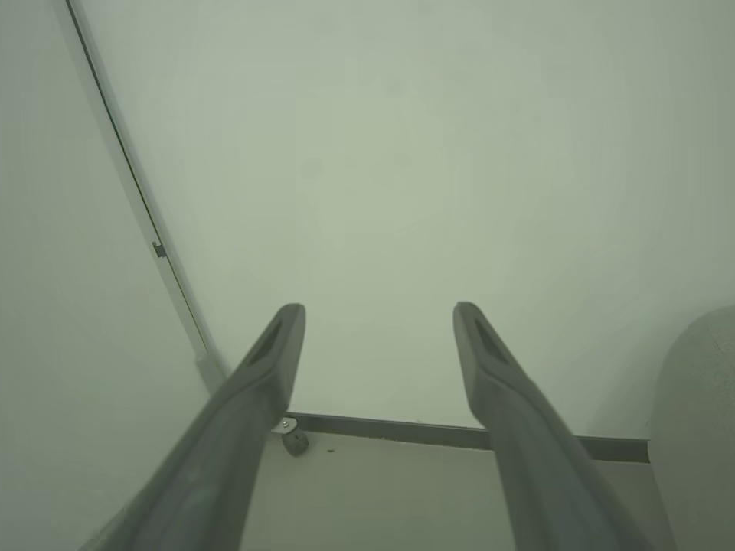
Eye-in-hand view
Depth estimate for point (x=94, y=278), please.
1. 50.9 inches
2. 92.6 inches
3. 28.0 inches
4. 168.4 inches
3. 28.0 inches

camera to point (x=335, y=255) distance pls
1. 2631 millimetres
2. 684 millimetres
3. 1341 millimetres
2. 684 millimetres

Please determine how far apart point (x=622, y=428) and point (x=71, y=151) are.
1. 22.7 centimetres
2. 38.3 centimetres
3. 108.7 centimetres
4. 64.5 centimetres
3. 108.7 centimetres

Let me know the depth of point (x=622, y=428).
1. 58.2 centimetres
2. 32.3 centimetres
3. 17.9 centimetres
1. 58.2 centimetres

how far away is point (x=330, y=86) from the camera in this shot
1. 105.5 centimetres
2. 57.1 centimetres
2. 57.1 centimetres

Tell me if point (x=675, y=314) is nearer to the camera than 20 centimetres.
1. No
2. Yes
1. No

